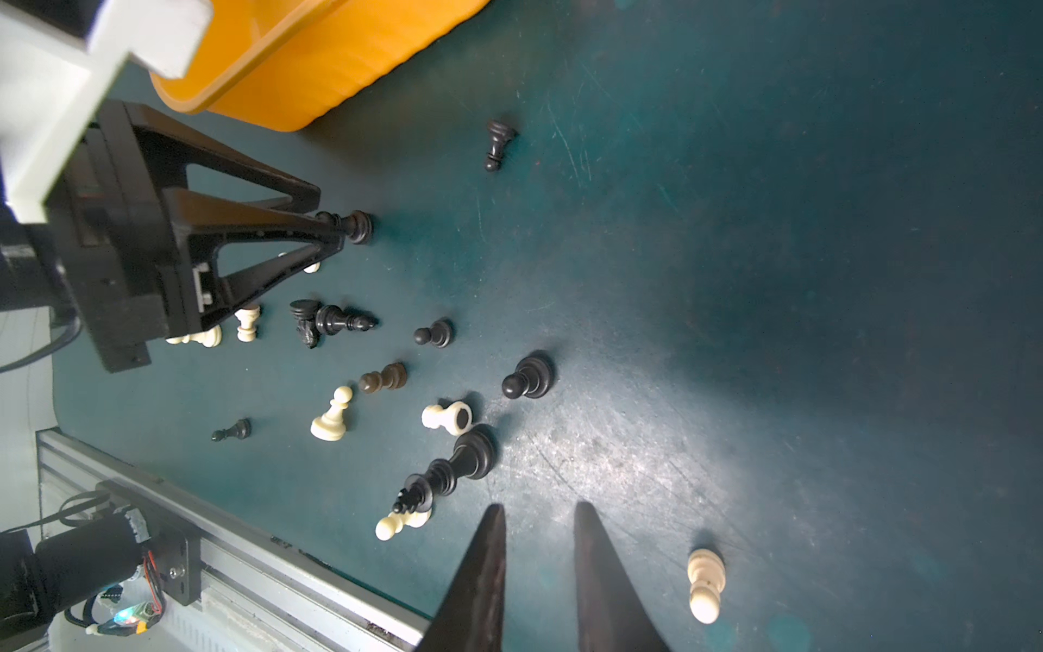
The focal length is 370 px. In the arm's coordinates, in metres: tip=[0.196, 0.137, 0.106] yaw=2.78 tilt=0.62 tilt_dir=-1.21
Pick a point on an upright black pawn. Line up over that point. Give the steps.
Upright black pawn: pixel (359, 227)
Going straight down, the gripper lands at: (613, 424)
Error right in the image ≈ -0.164 m
Error up in the image ≈ 0.104 m
Image right, in the arm's axes = (cos(yaw), sin(yaw)) = (cos(2.78), sin(2.78)) = (-0.935, 0.354)
Image up, in the arm's axes = (-sin(yaw), cos(yaw)) = (-0.354, -0.935)
Move = error right × image right + error up × image up = -0.164 × (-0.935, 0.354) + 0.104 × (-0.354, -0.935) = (0.117, -0.155) m
New position = tip + move = (0.196, 0.137) + (0.117, -0.155) = (0.313, -0.018) m
Length of the move = √(0.117² + (-0.155)²) = 0.194 m
Lined up to begin with (within 0.02 m)? 0.194 ≥ 0.02, so no
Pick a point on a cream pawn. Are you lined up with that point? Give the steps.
Cream pawn: pixel (705, 582)
Going straight down, the gripper lands at: (613, 424)
Error right in the image ≈ 0.043 m
Error up in the image ≈ -0.052 m
Image right, in the arm's axes = (cos(yaw), sin(yaw)) = (cos(2.78), sin(2.78)) = (-0.935, 0.354)
Image up, in the arm's axes = (-sin(yaw), cos(yaw)) = (-0.354, -0.935)
Move = error right × image right + error up × image up = 0.043 × (-0.935, 0.354) + (-0.052) × (-0.354, -0.935) = (-0.022, 0.064) m
New position = tip + move = (0.196, 0.137) + (-0.022, 0.064) = (0.174, 0.201) m
Length of the move = √((-0.022)² + 0.064²) = 0.068 m
Lined up (within 0.02 m)? 0.068 ≥ 0.02, so no
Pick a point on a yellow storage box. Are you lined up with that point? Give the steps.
Yellow storage box: pixel (339, 62)
Going straight down, the gripper lands at: (613, 424)
Error right in the image ≈ -0.148 m
Error up in the image ≈ 0.184 m
Image right, in the arm's axes = (cos(yaw), sin(yaw)) = (cos(2.78), sin(2.78)) = (-0.935, 0.354)
Image up, in the arm's axes = (-sin(yaw), cos(yaw)) = (-0.354, -0.935)
Move = error right × image right + error up × image up = -0.148 × (-0.935, 0.354) + 0.184 × (-0.354, -0.935) = (0.073, -0.224) m
New position = tip + move = (0.196, 0.137) + (0.073, -0.224) = (0.269, -0.087) m
Length of the move = √(0.073² + (-0.224)²) = 0.236 m
Lined up (within 0.02 m)? 0.236 ≥ 0.02, so no
